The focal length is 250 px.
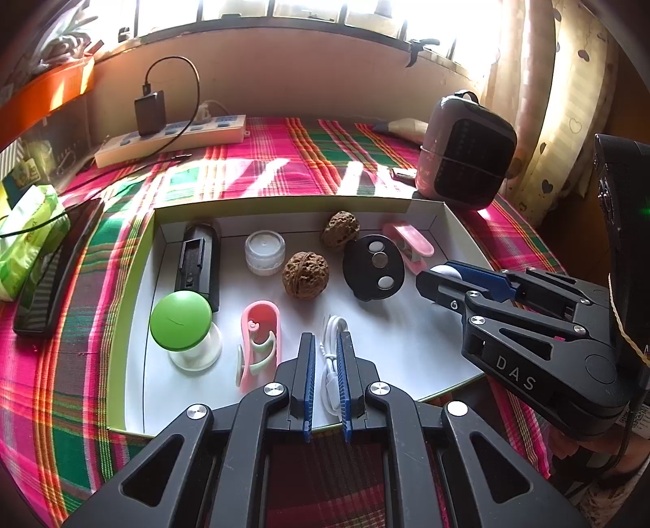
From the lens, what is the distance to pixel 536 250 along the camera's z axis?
0.884 feet

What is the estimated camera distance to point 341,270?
0.585ft

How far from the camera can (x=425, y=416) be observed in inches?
2.65

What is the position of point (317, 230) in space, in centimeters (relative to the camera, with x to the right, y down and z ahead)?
(-0.6, -3.6, 19.7)

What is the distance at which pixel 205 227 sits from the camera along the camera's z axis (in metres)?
0.16

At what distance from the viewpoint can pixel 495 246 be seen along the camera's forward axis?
0.802 feet

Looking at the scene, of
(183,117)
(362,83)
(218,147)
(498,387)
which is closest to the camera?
(498,387)

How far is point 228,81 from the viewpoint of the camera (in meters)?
0.34

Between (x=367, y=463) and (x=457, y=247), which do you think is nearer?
(x=367, y=463)

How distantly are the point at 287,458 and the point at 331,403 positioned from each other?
3.8 centimetres

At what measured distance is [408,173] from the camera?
0.973ft

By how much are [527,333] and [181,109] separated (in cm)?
57.7

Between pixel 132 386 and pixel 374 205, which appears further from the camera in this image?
pixel 374 205

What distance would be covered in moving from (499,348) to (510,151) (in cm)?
26.2

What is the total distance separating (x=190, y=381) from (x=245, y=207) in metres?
0.12

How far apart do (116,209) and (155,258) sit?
0.12 metres

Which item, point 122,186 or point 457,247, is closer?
point 457,247

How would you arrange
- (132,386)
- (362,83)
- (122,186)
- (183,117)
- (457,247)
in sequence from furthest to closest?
1. (362,83)
2. (183,117)
3. (122,186)
4. (457,247)
5. (132,386)

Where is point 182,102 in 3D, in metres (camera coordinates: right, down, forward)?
(-0.278, -0.339, 0.343)

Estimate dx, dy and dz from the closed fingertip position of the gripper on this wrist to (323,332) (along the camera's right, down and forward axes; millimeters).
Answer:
(0, -1, 15)

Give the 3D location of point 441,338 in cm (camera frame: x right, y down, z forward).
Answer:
(8.0, 4.3, 15.5)

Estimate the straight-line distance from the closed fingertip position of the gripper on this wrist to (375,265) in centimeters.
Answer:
5.9

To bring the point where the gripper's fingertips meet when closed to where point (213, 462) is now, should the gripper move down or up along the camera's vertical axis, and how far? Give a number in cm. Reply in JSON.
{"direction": "down", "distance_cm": 2.3}

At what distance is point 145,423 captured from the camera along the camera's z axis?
90mm

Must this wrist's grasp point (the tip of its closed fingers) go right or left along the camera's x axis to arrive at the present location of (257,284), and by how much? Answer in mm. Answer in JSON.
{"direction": "left", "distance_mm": 44}

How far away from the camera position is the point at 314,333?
0.14 m

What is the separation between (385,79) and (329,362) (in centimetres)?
55.1
